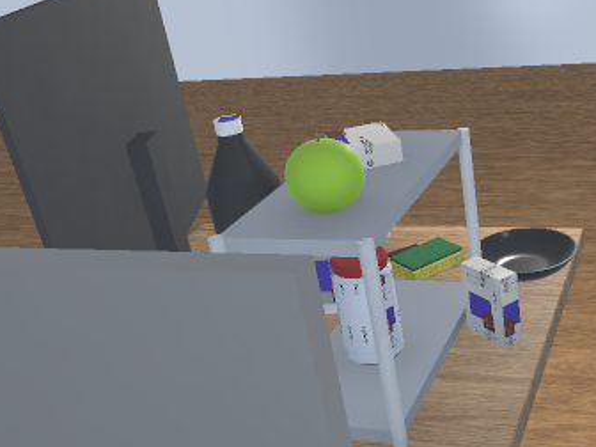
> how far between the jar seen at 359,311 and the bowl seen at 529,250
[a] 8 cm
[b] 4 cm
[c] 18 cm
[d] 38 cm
d
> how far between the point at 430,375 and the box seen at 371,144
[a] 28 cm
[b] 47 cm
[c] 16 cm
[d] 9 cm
a
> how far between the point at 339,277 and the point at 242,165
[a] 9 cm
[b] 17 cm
b
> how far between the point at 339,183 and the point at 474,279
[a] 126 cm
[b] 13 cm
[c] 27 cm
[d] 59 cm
c
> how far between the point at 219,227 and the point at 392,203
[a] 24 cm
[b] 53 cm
a
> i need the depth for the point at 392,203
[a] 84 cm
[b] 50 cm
a
